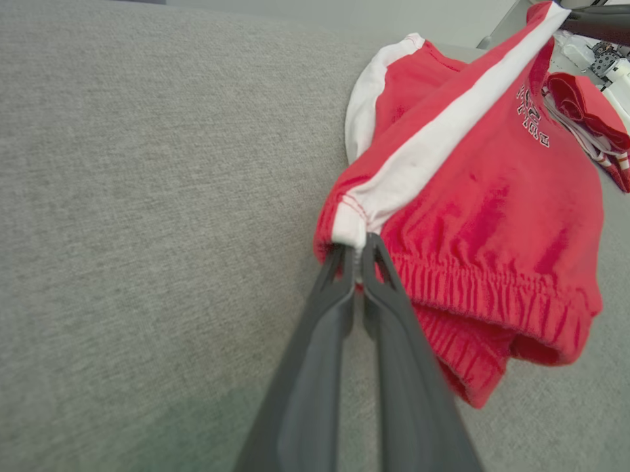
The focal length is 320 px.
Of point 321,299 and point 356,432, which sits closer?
point 321,299

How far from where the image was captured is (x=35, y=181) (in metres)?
0.119

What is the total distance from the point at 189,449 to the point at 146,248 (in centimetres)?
6.6

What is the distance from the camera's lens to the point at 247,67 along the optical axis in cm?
19.6

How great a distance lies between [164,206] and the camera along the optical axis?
129 millimetres

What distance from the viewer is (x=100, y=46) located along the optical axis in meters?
0.167

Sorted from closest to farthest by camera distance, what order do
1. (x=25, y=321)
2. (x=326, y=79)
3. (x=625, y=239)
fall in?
1. (x=25, y=321)
2. (x=326, y=79)
3. (x=625, y=239)

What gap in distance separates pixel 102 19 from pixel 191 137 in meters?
0.104

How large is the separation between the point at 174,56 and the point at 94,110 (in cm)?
6.1

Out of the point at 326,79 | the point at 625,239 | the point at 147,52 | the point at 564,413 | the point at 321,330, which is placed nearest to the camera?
the point at 321,330

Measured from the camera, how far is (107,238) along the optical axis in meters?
0.117

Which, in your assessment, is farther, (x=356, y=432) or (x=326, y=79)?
(x=326, y=79)

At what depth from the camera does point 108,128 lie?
0.140 metres

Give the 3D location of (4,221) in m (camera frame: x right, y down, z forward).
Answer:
(-0.100, -0.005, 0.109)

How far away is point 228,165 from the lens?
0.488 feet

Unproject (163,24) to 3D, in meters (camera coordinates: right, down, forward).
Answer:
(-0.092, -0.130, 0.197)

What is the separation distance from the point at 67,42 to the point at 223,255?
5.58 inches

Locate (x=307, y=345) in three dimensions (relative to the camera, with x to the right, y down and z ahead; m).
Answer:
(-0.001, 0.022, 0.065)

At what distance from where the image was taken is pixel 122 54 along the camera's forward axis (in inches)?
6.62

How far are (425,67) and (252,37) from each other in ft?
0.483

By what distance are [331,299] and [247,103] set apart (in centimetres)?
13.9

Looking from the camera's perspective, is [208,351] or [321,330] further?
[208,351]

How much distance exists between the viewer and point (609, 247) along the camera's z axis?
9.32 inches
